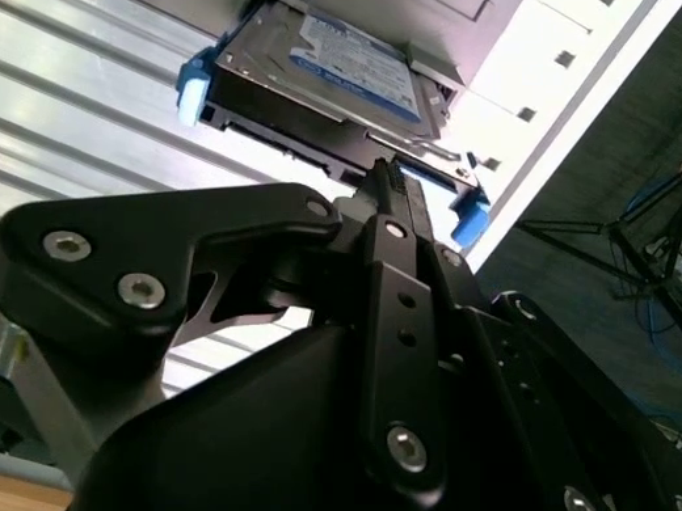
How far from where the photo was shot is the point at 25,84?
32.5 centimetres

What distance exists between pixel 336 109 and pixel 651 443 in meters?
0.132

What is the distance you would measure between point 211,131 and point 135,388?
0.290 m

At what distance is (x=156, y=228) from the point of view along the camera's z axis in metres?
0.086

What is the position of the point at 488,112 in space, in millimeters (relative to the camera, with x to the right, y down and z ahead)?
(95, -93, 328)

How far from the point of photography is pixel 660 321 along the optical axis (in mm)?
1470

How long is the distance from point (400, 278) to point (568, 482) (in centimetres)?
4.4

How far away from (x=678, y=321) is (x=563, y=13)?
991 millimetres

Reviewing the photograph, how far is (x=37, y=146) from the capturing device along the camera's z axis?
0.349 m

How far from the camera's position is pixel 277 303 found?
108 mm

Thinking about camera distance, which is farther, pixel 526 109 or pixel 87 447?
pixel 526 109

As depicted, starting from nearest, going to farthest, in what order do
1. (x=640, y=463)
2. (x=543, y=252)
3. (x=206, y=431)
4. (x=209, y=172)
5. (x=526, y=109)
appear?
(x=206, y=431), (x=640, y=463), (x=526, y=109), (x=209, y=172), (x=543, y=252)

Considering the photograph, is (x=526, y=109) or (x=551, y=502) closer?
(x=551, y=502)

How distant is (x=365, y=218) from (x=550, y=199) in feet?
4.072

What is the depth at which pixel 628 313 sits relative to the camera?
145.2 centimetres

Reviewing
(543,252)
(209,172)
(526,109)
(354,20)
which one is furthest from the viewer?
(543,252)

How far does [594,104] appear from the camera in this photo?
322 millimetres

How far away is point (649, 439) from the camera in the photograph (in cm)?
9.0

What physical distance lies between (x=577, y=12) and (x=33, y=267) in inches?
12.55

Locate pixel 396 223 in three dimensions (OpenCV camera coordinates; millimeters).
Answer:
(13, -8, 124)

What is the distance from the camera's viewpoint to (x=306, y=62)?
19.9 centimetres

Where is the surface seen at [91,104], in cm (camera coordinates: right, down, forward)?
(-16.1, -9.8, 33.1)

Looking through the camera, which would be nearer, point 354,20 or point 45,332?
point 45,332
